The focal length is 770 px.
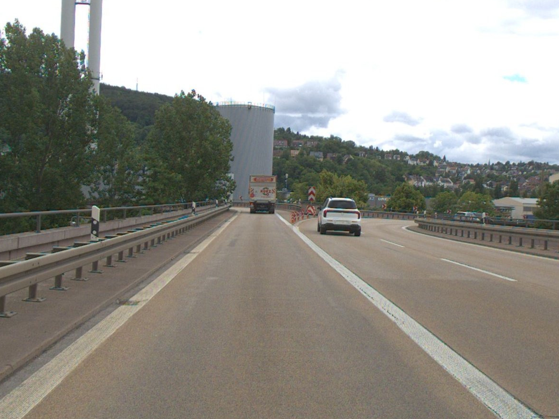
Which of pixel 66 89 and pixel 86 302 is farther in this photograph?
pixel 66 89

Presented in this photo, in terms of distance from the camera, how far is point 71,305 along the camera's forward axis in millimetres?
10246

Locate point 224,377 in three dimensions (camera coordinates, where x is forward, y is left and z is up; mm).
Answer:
(6811, 482, -1412)

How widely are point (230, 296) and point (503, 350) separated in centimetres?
528

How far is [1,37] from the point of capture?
74.2m

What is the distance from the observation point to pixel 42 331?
829 cm

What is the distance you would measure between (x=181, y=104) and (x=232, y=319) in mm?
70906

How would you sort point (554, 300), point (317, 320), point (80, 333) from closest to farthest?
point (80, 333) → point (317, 320) → point (554, 300)

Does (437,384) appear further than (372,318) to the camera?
No

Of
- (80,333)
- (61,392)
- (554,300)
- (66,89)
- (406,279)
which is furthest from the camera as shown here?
(66,89)

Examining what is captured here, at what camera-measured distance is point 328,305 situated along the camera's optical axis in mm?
11531

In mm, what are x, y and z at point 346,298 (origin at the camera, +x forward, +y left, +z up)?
(12442, -1074, -1362)

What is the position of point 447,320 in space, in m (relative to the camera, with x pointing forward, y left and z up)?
(10.25, -2.23, -1.40)

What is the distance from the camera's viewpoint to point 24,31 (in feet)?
242

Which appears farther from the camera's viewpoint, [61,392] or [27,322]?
[27,322]

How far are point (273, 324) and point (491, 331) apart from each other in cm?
267

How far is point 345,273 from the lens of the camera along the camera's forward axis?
55.4ft

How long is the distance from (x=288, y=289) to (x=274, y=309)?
2638 mm

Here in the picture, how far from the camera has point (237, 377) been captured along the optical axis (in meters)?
6.80

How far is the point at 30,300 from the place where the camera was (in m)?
10.3

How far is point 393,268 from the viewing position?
59.9 ft

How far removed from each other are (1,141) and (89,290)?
226 feet

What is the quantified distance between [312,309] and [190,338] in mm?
2831
